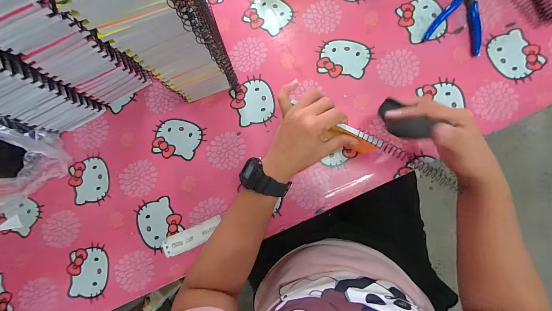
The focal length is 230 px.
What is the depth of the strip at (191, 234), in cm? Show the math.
Edge pixels: (162, 247), (220, 221)
Actual size ≈ 10.5 cm
Apparent size = √((220 − 162)² + (247 − 221)²) = 64 px
Depth = focal length × actual size ÷ apparent size = 230 × 10.5 ÷ 64 = 37.7 cm
